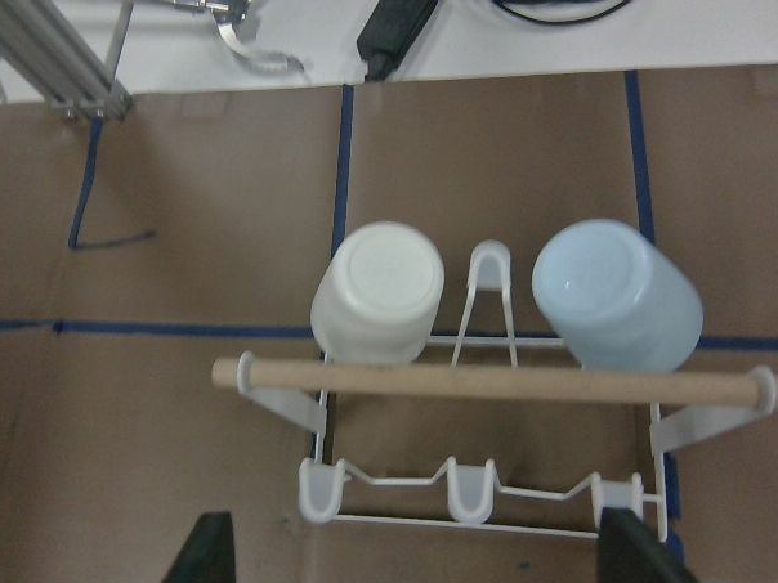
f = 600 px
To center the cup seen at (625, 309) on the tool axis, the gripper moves 0.11 metres right and 0.04 metres up.
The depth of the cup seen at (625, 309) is 0.28 metres.
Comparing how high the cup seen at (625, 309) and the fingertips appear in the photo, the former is higher.
